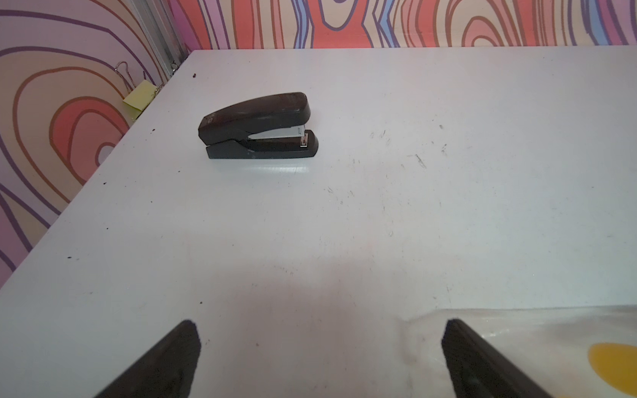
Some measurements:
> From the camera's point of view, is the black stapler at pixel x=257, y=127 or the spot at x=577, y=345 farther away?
black stapler at pixel x=257, y=127
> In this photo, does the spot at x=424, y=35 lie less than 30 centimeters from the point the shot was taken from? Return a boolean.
false
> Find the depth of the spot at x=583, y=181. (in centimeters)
20.6
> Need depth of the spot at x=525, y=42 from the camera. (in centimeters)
35.7
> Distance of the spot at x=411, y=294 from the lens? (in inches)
6.4
